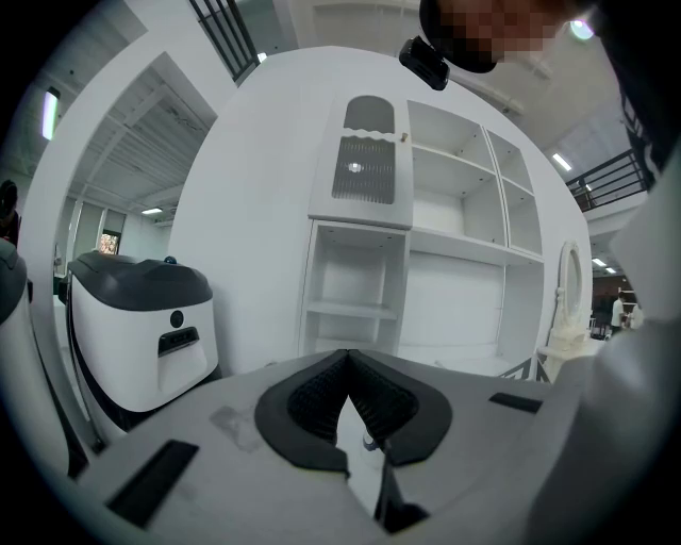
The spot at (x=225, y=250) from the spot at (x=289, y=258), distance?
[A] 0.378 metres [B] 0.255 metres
A
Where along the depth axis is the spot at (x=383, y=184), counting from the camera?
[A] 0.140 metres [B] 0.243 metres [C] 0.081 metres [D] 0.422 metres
D
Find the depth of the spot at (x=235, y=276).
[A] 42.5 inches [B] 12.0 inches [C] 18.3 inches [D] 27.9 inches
D
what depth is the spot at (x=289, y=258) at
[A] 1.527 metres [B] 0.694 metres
B
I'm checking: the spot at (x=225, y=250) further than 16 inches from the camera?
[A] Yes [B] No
A
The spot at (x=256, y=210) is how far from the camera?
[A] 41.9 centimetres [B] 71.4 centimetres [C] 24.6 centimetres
B
